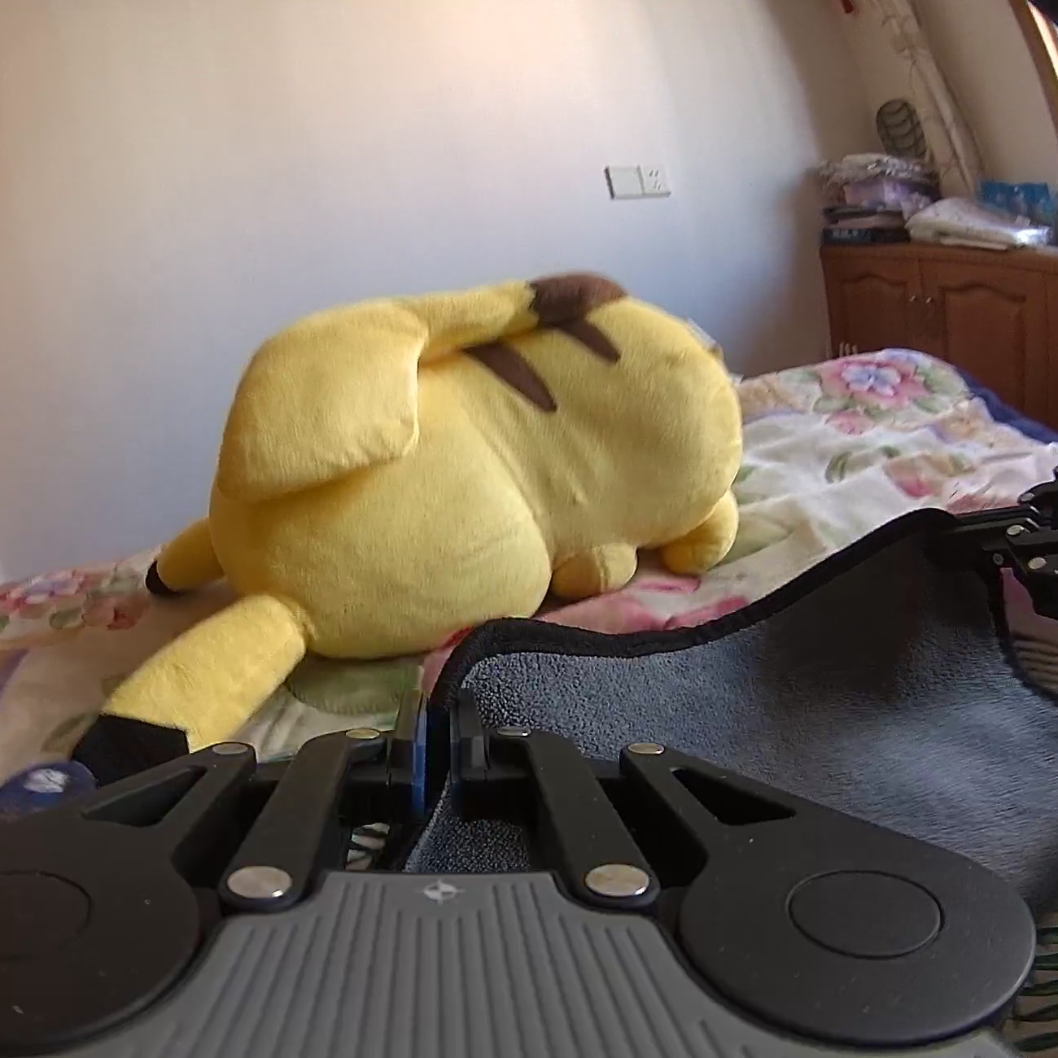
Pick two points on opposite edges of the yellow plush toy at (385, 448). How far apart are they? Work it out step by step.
Real span ≈ 20.8 cm
Edge pixels: (336, 309), (451, 636)
Apparent span = √((451 − 336)² + (636 − 309)²) = 347 px
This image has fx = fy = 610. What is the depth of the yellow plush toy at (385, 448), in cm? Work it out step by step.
Depth = focal length × real span ÷ apparent span = 610 × 20.8 ÷ 347 = 36.6 cm
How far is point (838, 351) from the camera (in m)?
1.366
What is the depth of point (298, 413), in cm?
29.9
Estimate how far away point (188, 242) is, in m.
1.087
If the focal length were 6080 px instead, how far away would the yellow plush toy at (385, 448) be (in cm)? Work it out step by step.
Depth = focal length × real span ÷ apparent span = 6080 × 20.8 ÷ 347 = 364.4 cm
